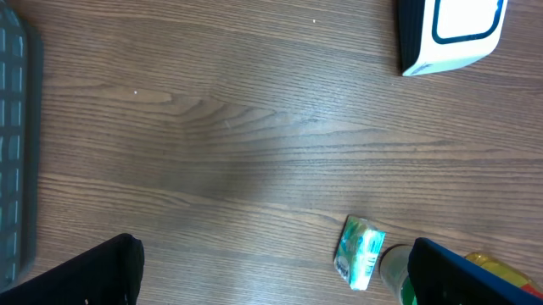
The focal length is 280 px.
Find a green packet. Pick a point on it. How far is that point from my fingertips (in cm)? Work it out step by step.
Where the fingertips would meet: at (269, 250), depth ≈ 9.5 cm
Green packet: at (361, 241), depth ≈ 32.5 cm
Forward = object depth - fingertip depth = 32.5 - 9.5 = 23.0 cm
Right of the fingertips ≈ 10.6 cm
Down from the fingertips ≈ 7.2 cm
Total distance = √(forward² + right² + down²) = √(23.0² + 10.6² + 7.2²) = 26.3 cm
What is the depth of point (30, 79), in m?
0.311
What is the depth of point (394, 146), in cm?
36.6
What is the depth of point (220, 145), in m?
0.354
